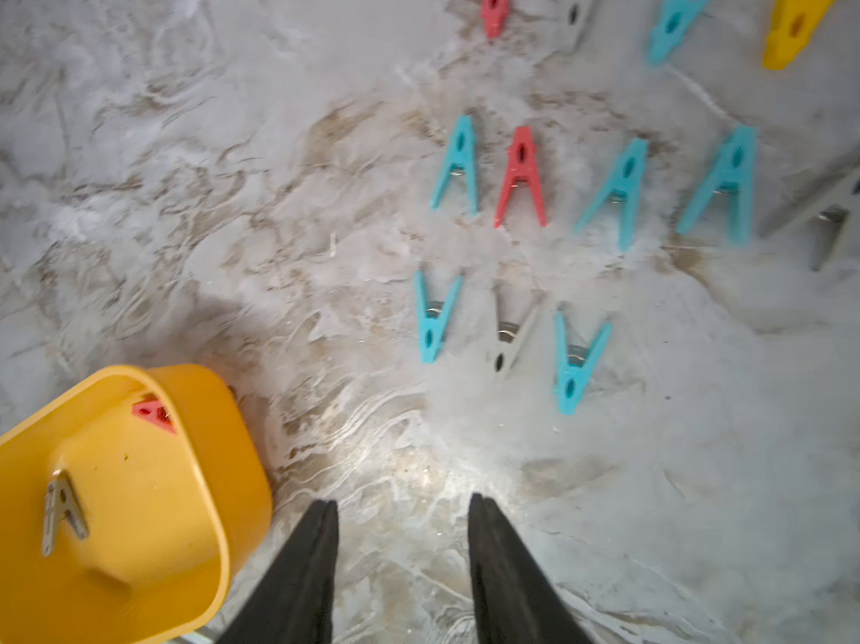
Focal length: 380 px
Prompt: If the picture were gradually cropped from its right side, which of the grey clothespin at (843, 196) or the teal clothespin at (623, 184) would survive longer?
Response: the teal clothespin

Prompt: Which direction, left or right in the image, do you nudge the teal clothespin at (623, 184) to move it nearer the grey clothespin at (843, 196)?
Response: right

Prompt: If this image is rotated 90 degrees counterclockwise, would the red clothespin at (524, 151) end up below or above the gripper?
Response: above

